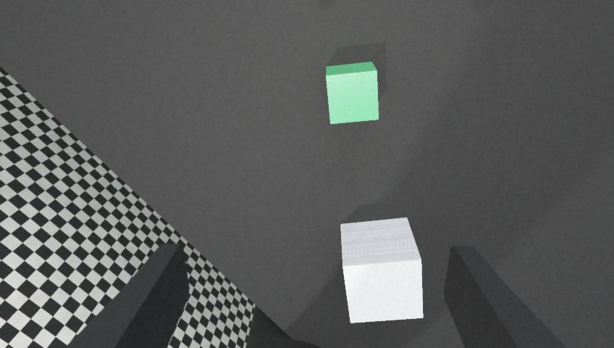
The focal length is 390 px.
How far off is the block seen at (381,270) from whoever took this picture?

23.0 centimetres

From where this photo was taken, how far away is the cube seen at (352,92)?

20.4 centimetres

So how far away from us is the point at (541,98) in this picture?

22.7 centimetres

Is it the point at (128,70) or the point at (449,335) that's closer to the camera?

the point at (128,70)

